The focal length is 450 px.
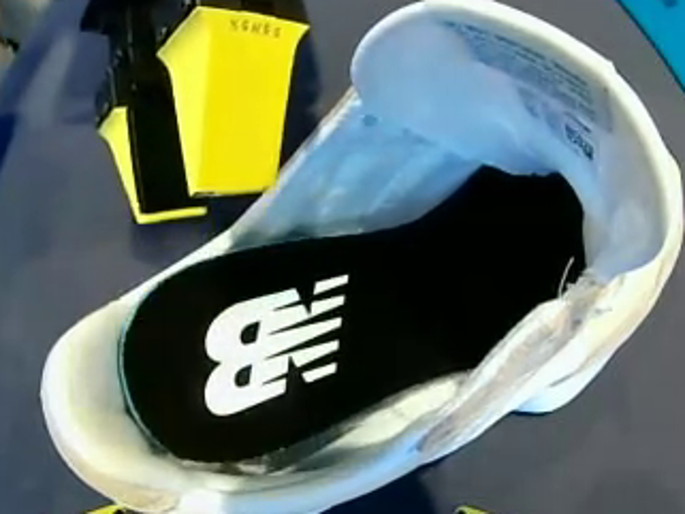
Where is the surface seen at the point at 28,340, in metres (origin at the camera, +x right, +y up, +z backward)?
(-0.183, -0.041, -0.214)

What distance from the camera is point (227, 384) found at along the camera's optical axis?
115mm

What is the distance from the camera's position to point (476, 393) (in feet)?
0.311

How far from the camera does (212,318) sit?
0.390 feet

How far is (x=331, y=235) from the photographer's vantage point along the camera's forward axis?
0.150 metres

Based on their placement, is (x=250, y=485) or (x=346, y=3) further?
(x=346, y=3)

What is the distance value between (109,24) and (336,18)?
0.241m

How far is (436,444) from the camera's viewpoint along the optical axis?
102 millimetres

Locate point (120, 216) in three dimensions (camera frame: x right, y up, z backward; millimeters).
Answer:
(-131, 29, -247)

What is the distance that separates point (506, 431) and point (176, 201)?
0.165 metres

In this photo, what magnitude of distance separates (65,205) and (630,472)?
1.191ft

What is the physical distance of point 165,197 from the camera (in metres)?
0.115

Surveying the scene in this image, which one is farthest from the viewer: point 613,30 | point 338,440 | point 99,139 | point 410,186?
point 613,30

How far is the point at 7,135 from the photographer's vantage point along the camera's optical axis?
11.91 inches

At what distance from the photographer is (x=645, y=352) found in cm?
19.5

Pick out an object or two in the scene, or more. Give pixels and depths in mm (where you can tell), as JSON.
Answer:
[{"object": "white shoe", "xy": [530, 116]}, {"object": "black insole", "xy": [466, 254]}, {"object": "white logo", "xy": [274, 346], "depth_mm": 126}]

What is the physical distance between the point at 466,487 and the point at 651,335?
0.433 ft

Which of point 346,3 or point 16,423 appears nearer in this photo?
point 16,423
